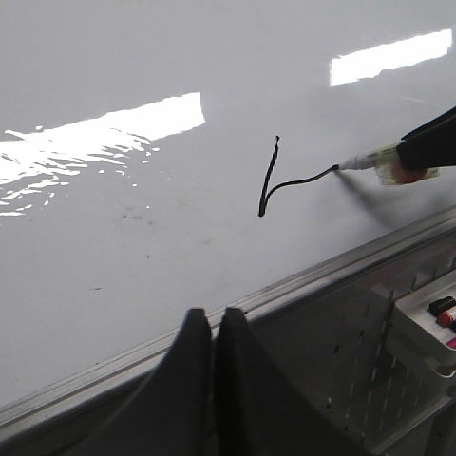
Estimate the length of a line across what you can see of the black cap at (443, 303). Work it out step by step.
Actual size: about 3.2 cm
Opposite edges: (430, 312), (452, 298)
Apparent size = sqrt((452 - 430)^2 + (312 - 298)^2) = 26 px
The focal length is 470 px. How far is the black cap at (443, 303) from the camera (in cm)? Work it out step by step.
Depth = focal length * actual size / apparent size = 470 * 3.2 / 26 = 57.8 cm
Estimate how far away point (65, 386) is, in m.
0.28
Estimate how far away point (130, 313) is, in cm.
31.1
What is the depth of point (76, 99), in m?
0.35
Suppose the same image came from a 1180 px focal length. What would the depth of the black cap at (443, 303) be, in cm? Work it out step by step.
Depth = focal length * actual size / apparent size = 1180 * 3.2 / 26 = 145.2 cm
